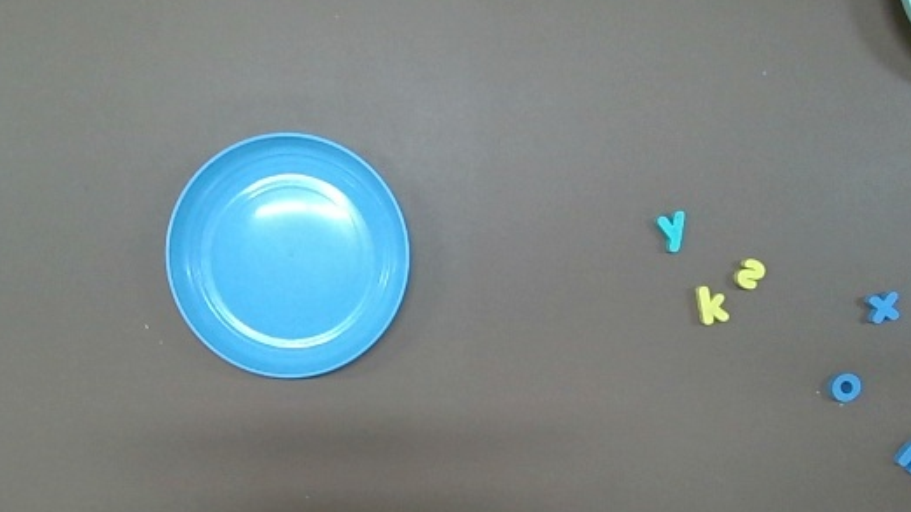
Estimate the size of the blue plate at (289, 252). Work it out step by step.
True size ≈ 19.8 cm
Edge pixels: (287, 133), (287, 376)
Apparent size = 376 − 133 = 243 px
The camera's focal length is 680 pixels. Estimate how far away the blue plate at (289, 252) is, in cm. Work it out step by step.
Depth = focal length × true size ÷ apparent size = 680 × 19.8 ÷ 243 = 55.4 cm
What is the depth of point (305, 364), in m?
0.568
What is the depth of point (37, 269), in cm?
57.3
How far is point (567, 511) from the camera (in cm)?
59.8
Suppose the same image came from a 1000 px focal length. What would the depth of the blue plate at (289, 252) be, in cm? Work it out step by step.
Depth = focal length × true size ÷ apparent size = 1000 × 19.8 ÷ 243 = 81.5 cm
